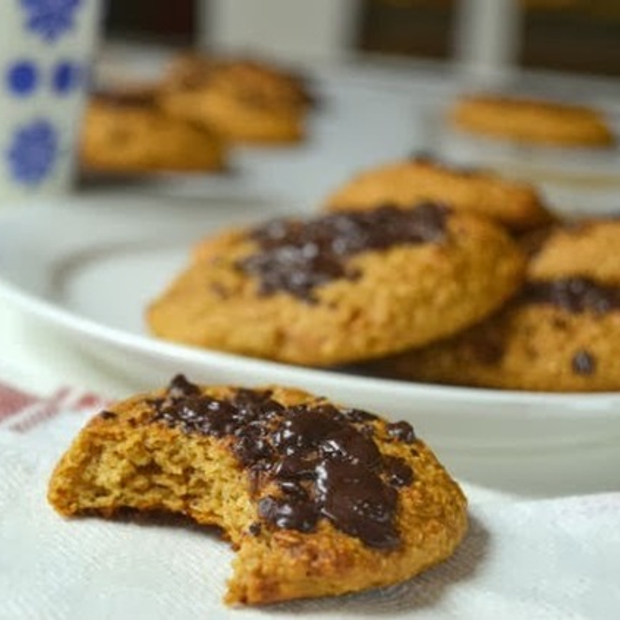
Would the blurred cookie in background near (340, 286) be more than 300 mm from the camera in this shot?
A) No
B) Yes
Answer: B
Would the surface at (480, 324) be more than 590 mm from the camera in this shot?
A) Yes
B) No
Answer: B
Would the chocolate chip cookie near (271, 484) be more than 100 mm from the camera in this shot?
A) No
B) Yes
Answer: B
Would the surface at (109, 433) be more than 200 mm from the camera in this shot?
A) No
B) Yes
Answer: B
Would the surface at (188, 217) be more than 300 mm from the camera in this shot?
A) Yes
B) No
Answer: A
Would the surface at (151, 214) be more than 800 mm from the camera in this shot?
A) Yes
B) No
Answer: B
